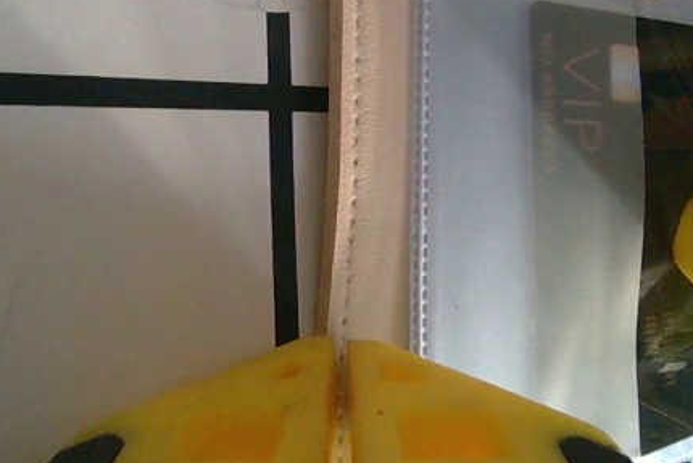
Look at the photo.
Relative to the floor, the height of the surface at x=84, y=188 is 0.0cm.
